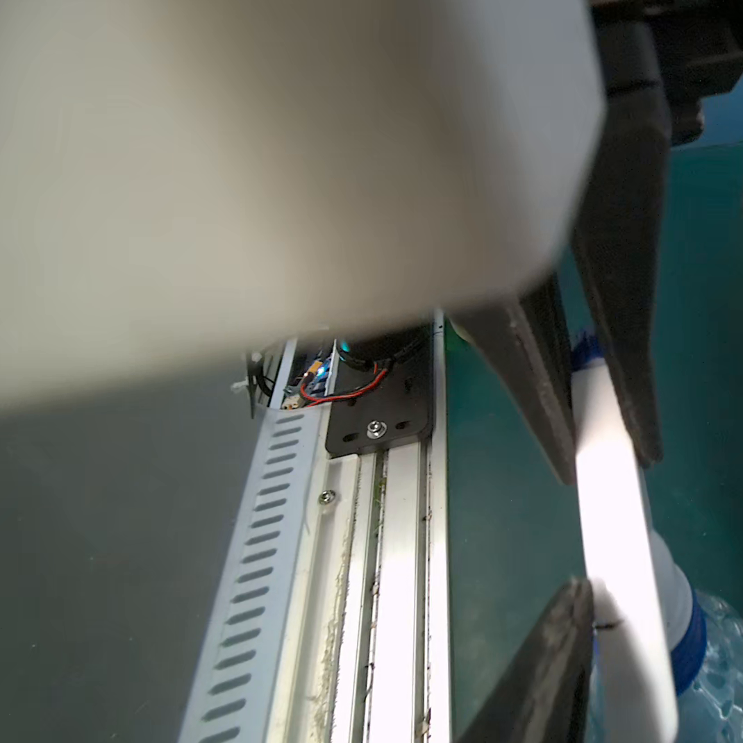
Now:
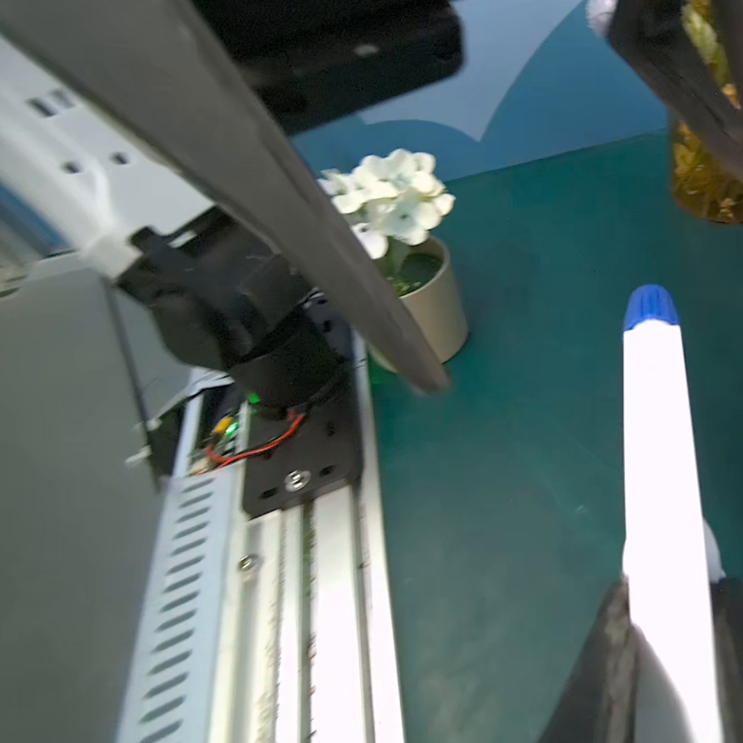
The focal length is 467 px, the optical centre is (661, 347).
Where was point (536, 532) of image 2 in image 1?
hidden
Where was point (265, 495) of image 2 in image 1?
[346, 438]
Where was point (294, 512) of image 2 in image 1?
[370, 458]
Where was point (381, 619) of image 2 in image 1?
[438, 572]
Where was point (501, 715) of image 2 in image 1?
hidden
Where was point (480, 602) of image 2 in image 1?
[528, 574]
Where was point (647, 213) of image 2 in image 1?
[719, 224]
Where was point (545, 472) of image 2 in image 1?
hidden
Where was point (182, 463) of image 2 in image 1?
[278, 396]
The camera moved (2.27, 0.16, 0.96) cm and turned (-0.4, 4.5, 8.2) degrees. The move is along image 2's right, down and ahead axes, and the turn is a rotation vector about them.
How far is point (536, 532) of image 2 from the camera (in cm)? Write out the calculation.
Match in image 1: hidden, so can't triangulate
Estimated depth ≈ 31.8 cm
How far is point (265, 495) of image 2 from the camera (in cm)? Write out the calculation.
Match in image 1: (346, 438)
Lens distortion: small, but non-square pixels can throw off triangulation
Estimated depth ≈ 32.8 cm
